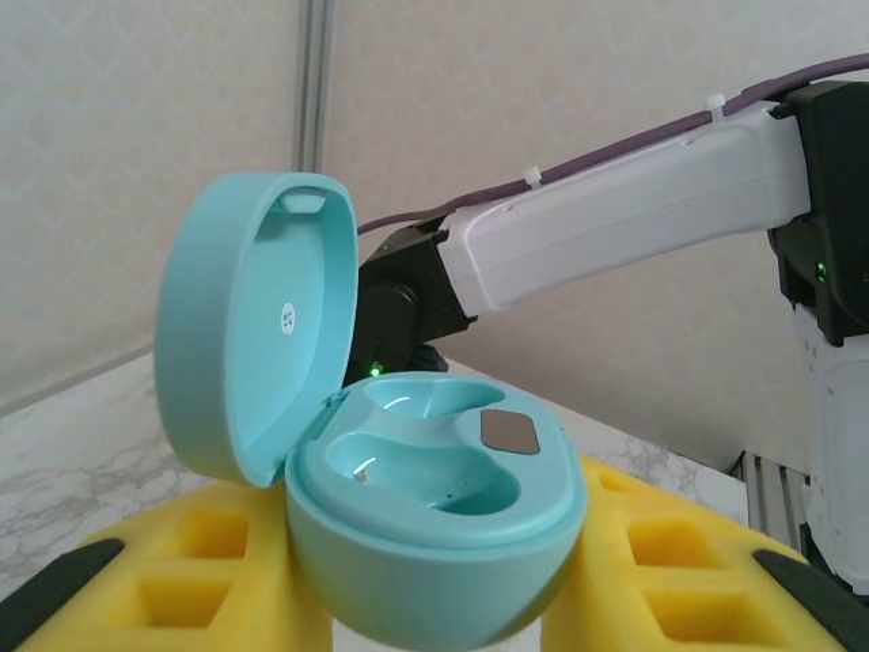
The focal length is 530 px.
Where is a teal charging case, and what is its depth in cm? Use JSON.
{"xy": [436, 485], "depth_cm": 7.1}
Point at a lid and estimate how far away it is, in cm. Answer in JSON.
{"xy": [258, 292], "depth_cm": 7.8}
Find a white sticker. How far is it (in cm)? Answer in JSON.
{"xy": [288, 315], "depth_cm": 9.0}
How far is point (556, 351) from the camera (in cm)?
76.7
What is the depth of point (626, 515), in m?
0.067
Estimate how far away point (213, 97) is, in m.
0.650
